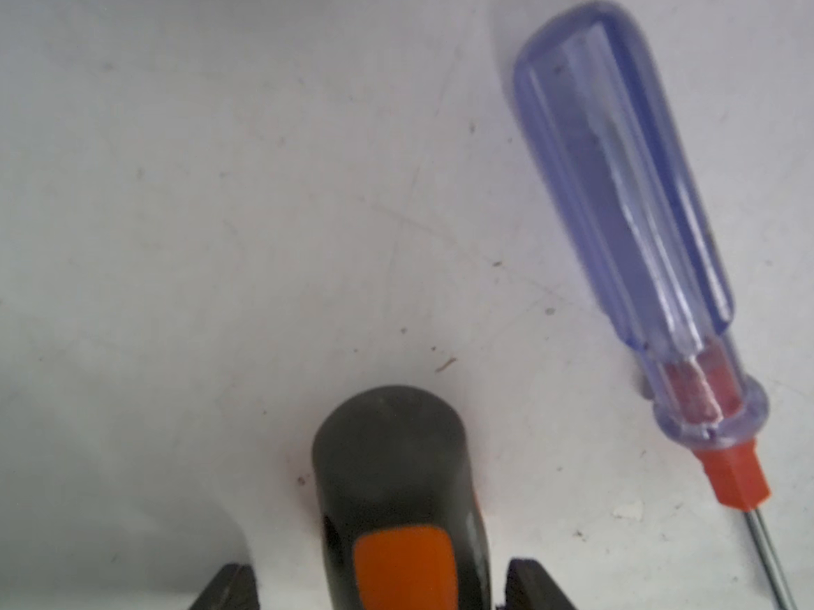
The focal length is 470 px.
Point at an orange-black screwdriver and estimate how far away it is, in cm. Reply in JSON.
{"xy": [400, 544], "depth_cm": 7.1}
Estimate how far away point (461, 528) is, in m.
0.07
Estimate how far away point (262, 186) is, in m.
0.08
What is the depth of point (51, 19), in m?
0.07
